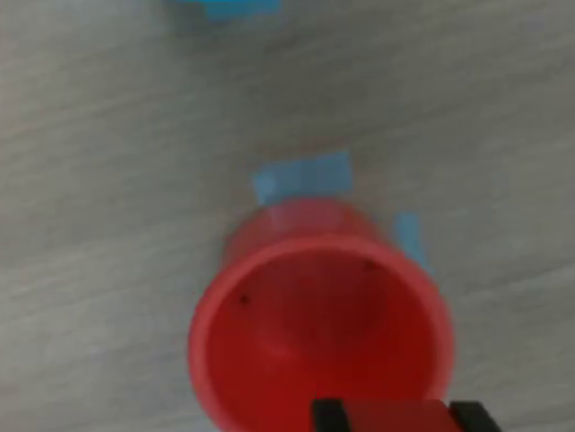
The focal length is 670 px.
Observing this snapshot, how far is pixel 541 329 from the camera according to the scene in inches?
12.71

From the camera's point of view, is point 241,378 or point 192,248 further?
point 192,248

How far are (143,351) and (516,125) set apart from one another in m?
0.198

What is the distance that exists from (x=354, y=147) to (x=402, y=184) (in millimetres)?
28

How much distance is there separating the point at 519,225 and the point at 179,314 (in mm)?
161

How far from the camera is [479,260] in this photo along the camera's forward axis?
311 millimetres

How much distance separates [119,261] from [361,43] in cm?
14.5

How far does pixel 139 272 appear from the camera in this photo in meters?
0.307

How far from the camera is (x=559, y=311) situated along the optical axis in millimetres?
320

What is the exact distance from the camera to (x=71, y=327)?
1.029 ft

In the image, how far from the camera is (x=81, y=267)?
1.000 ft

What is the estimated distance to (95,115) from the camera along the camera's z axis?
284 millimetres

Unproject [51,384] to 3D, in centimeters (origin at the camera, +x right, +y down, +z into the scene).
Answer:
(-11.4, 8.1, 32.3)

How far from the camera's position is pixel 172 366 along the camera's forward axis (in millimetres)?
322

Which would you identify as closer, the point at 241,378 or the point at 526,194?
the point at 241,378

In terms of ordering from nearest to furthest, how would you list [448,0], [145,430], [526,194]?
1. [448,0]
2. [526,194]
3. [145,430]

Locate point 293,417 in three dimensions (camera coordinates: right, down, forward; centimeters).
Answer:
(0.2, 8.2, 27.6)

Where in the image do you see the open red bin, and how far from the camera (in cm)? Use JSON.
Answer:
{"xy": [319, 333], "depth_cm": 31.3}
